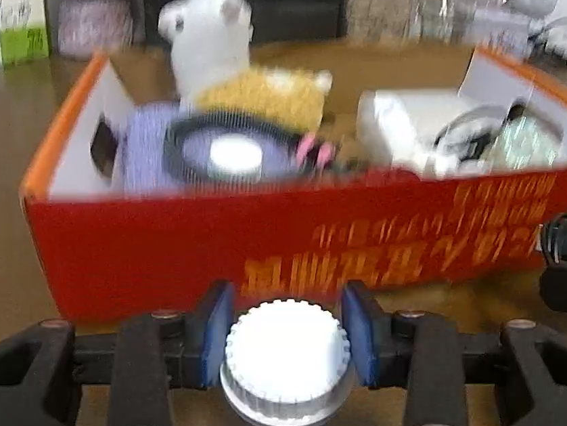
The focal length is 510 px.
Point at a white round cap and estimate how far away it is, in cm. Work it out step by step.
Position in the image: (239, 156)
Edge pixels: (209, 155), (262, 155)
Size in the image = 262 - 209 = 53 px
Real size ≈ 2.9 cm
Depth = focal length · real size / size in the image = 510 · 2.9 / 53 = 27.9 cm
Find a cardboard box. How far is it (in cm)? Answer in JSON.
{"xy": [115, 257], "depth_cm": 19.8}
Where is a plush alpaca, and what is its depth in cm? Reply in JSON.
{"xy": [209, 27], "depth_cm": 32.8}
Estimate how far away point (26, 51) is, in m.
0.64
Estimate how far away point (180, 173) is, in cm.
25.4
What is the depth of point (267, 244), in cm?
20.9
